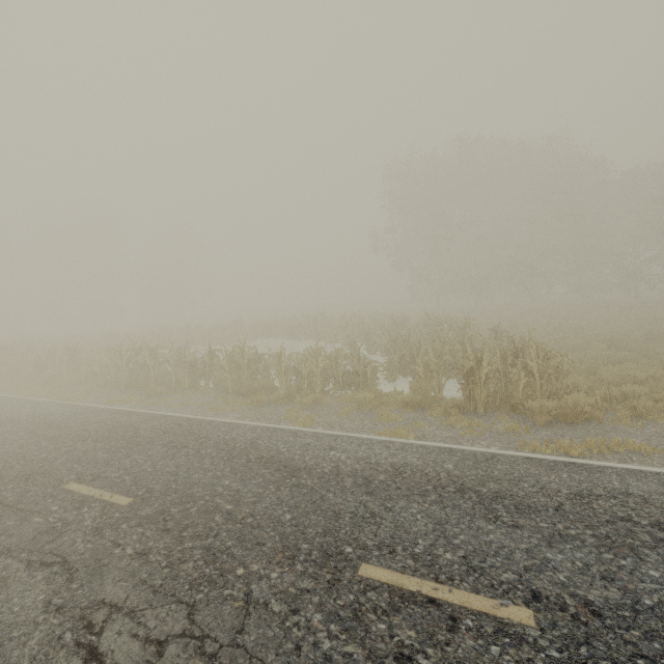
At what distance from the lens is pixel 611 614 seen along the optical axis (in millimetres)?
3170

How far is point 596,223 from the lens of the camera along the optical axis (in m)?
31.4

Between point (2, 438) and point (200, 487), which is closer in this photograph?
point (200, 487)

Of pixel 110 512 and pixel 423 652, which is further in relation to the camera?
pixel 110 512

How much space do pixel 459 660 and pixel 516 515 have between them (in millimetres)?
2276

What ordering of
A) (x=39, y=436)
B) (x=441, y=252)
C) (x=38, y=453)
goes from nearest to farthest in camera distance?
(x=38, y=453) < (x=39, y=436) < (x=441, y=252)

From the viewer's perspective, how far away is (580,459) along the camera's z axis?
6.09m

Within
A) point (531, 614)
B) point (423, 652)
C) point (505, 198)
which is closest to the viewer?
point (423, 652)

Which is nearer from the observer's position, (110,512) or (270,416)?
(110,512)

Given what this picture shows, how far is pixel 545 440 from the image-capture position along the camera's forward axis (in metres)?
6.88

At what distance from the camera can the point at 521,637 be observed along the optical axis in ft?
9.95

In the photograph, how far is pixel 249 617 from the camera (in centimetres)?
343

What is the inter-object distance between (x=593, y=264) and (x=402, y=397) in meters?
31.2

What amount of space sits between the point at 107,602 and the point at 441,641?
3614 mm

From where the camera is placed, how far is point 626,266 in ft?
95.3

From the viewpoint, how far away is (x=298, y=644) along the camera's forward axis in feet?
10.3

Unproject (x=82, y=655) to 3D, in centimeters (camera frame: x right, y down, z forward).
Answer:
(-241, 313, 321)

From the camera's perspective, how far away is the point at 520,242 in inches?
1377

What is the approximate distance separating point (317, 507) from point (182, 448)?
4.02m

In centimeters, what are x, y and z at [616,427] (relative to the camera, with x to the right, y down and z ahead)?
(639, 215, 745)
